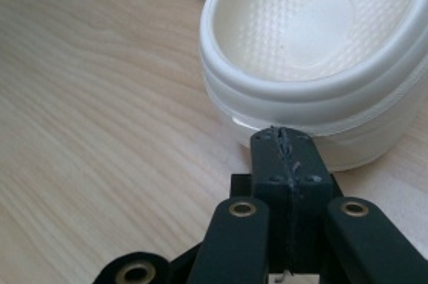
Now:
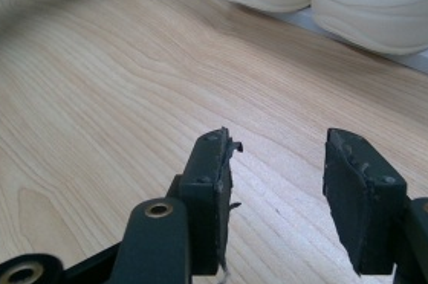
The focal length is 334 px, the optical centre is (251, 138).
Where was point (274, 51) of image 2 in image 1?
hidden
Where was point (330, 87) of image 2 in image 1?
hidden
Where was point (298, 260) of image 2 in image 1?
hidden
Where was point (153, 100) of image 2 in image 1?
[100, 72]
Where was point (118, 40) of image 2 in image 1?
[58, 12]
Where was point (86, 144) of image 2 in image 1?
[30, 130]
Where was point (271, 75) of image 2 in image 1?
hidden
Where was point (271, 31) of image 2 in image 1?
out of view
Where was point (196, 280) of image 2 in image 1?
hidden
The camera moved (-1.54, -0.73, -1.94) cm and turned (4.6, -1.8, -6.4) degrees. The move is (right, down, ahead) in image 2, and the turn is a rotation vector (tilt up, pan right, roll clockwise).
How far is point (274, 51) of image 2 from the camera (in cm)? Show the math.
In image 1: hidden, so can't triangulate
Estimated depth ≈ 23.8 cm
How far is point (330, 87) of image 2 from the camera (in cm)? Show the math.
In image 1: hidden, so can't triangulate
Estimated depth ≈ 20.9 cm
